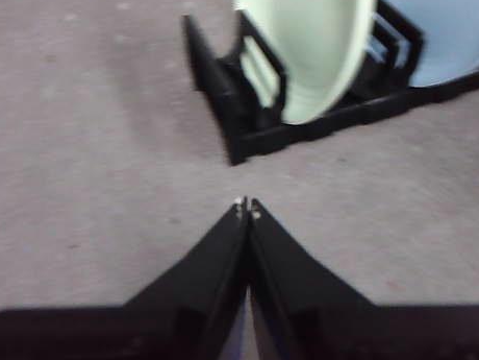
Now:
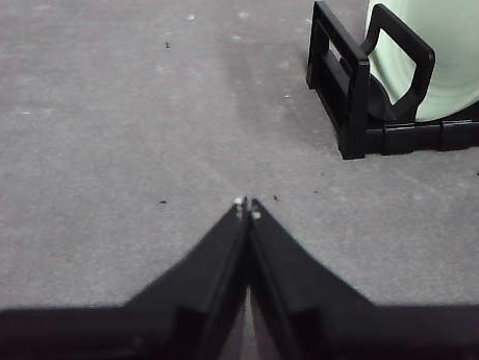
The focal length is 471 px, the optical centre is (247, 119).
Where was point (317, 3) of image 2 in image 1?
[187, 16]
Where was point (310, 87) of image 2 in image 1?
[197, 89]
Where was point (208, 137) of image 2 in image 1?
[107, 165]
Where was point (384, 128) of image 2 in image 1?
[257, 134]
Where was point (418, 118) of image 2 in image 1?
[286, 121]
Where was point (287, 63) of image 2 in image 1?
[173, 62]
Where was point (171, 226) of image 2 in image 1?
[85, 271]
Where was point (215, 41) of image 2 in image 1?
[99, 45]
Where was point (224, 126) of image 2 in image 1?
[120, 151]
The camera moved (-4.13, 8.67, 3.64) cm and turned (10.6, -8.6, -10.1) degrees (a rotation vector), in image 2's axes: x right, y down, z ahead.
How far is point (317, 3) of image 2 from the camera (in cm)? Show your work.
Match in image 1: (187, 16)
Lens distortion: small
Without the rotation = (187, 16) rotated by (-10.6, 8.6, 10.1) degrees = (269, 102)
Parallax in y = 102 - 3 = 99 px
Pixels from centre = 102 - 119 = -17 px
Depth = (focal length * move down - pixels from centre * move ahead) / parallax = (471 * 8.67 - (-17) * 3.64) / 99 = (4083.57 - (-61.88)) / 99 = 4145.45 / 99 = 41.9 cm
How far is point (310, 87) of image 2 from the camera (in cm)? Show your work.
Match in image 1: (197, 89)
Lens distortion: small
Without the rotation = (197, 89) rotated by (-10.6, 8.6, 10.1) degrees = (266, 174)
Parallax in y = 174 - 87 = 87 px
Pixels from centre = 174 - 119 = 55 px
Depth = (focal length * move down - pixels from centre * move ahead) / parallax = (471 * 8.67 - 55 * 3.64) / 87 = (4083.57 - 200.2) / 87 = 3883.37 / 87 = 44.6 cm
